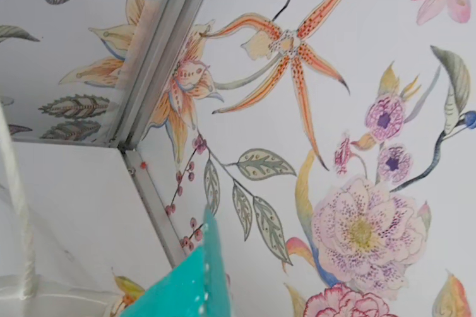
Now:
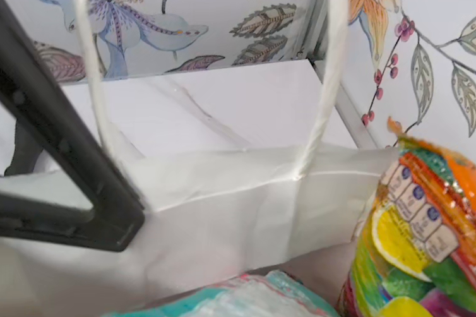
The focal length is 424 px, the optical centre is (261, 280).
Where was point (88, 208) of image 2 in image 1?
out of view
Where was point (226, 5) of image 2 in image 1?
[35, 85]
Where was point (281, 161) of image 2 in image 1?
[5, 284]
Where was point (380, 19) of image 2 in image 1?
[181, 130]
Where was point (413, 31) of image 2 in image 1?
[206, 148]
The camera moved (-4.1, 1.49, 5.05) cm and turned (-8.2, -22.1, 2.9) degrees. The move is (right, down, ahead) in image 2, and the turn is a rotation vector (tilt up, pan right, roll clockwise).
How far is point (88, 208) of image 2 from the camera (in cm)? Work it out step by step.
Same point in image 1: out of view, so can't triangulate
Depth by eye: about 13.2 cm
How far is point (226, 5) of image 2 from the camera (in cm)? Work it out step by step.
Same point in image 1: (35, 85)
Lens distortion: small, but non-square pixels can throw off triangulation
Depth by eye: about 52.4 cm
